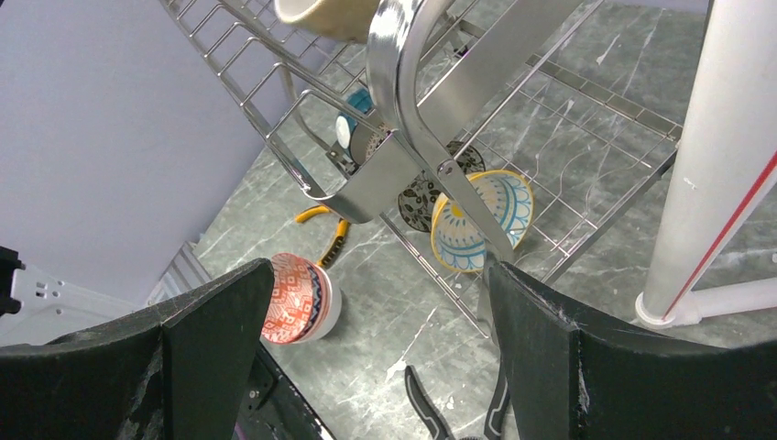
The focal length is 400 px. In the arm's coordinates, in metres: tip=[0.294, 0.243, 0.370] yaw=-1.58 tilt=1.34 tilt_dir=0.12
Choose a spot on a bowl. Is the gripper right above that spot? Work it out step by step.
Bowl: at (500, 185)
Spot straight below the gripper: (548, 358)
Gap right in the picture ~ -0.007 m
Gap up in the picture ~ 0.168 m
Picture right, in the arm's axes = (cos(yaw), sin(yaw)) = (cos(-1.58), sin(-1.58)) = (-0.009, -1.000)
Picture up, in the arm's axes = (-sin(yaw), cos(yaw)) = (1.000, -0.009)
Move = gap right * picture right + gap up * picture up = -0.007 * (-0.009, -1.000) + 0.168 * (1.000, -0.009) = (0.168, 0.005) m
New position = tip + move = (0.294, 0.243) + (0.168, 0.005) = (0.462, 0.248) m
Distance to move = sqrt(0.168**2 + 0.005**2) = 0.168 m
Lined up (within 0.02 m)? 0.168 >= 0.02, so no
